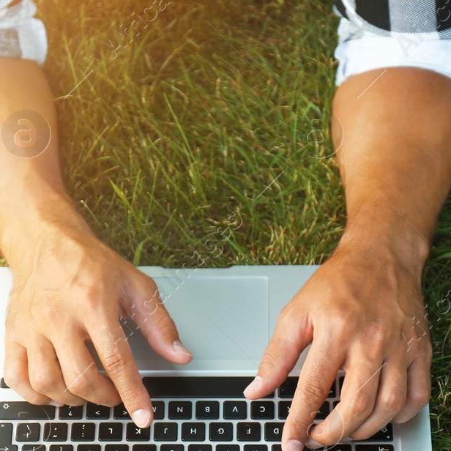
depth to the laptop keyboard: 26.0 inches.
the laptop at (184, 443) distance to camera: 26.0 inches.
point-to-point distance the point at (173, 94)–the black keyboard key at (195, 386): 11.4 inches.
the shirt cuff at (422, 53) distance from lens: 29.8 inches.
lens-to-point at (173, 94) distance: 33.1 inches.
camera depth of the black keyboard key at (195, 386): 26.4 inches.
